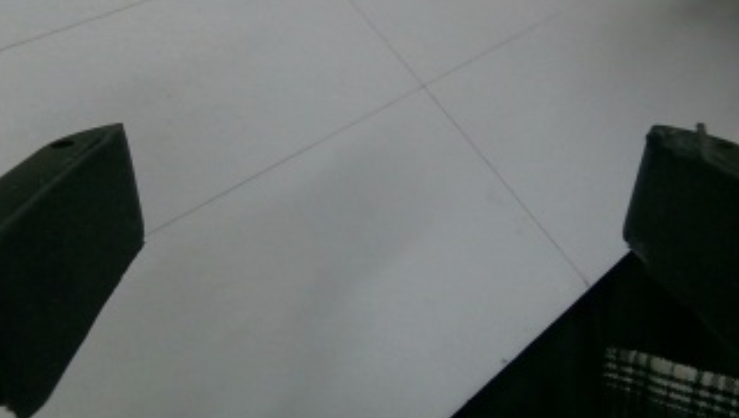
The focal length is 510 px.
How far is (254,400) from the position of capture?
0.517ft

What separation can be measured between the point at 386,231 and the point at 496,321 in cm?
5.2

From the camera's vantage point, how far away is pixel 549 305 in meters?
0.196

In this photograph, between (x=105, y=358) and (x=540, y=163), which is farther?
(x=540, y=163)

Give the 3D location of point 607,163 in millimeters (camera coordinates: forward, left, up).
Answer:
(231, -107, 21)

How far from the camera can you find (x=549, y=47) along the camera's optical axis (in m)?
0.251

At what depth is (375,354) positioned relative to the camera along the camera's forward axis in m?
0.173

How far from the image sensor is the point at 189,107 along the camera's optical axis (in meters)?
0.192

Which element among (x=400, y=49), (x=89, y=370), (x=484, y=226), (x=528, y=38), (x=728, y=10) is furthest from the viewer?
(x=728, y=10)

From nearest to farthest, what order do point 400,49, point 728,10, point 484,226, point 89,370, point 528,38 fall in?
point 89,370 → point 484,226 → point 400,49 → point 528,38 → point 728,10

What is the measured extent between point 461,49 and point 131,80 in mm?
145

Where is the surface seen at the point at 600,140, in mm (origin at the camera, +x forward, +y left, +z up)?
(235, -106, 32)

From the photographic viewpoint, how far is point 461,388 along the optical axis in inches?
6.91

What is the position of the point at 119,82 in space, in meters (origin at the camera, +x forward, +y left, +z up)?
(0.188, 0.096, 0.049)

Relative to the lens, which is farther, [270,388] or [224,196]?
[224,196]

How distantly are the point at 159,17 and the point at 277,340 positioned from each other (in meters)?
0.141

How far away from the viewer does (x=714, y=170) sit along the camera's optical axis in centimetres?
7.4

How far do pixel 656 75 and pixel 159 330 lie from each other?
26.1 cm

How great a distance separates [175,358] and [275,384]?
0.032 meters

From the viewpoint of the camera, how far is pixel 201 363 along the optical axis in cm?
15.8

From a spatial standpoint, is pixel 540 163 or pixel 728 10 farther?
pixel 728 10

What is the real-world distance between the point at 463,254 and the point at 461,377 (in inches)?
1.77

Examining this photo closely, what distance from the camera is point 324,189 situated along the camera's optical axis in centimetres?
19.2
